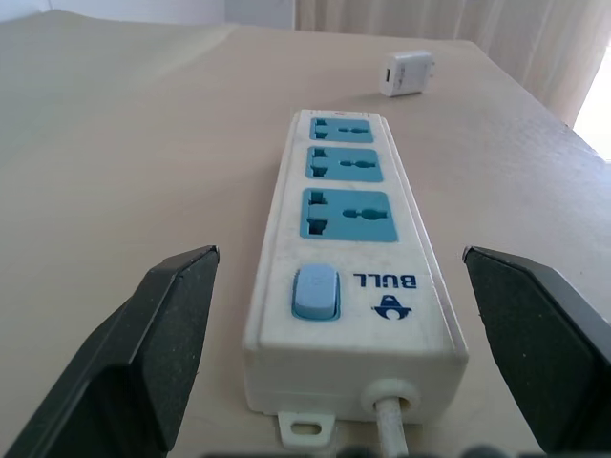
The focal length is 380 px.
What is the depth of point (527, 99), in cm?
34.2
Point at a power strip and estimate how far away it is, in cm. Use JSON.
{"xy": [353, 328], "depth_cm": 9.0}
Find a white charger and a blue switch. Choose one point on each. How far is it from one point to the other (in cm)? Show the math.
White charger: pixel (406, 72), depth ≈ 31.7 cm
Blue switch: pixel (317, 281), depth ≈ 9.7 cm
Offset across the image ≈ 16.9 cm
Depth offset = 31.7 − 9.7 = 22.0 cm
Straight-line distance = √(offset across the image² + depth offset²) = √(16.9² + 22.0²) = 27.7 cm
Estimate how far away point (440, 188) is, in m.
0.212
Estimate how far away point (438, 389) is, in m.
0.092
